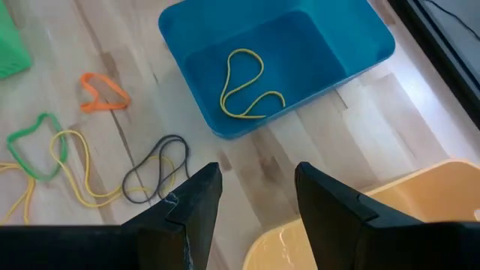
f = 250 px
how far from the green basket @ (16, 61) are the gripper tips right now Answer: 277 millimetres
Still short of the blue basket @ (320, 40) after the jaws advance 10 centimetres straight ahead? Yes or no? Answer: yes
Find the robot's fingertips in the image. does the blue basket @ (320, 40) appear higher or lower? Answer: higher
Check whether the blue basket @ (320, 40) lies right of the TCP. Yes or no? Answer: yes
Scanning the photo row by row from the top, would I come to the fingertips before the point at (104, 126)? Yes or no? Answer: no
